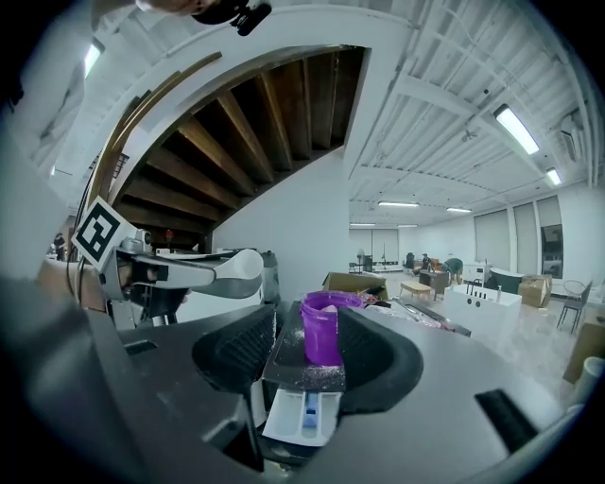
Query: Point to any tub, then give the depth in m.
Result: column 322, row 334, 0.30 meters
Query: Less than 0.8 meters between the lens and the spot at column 336, row 263?
Result: No
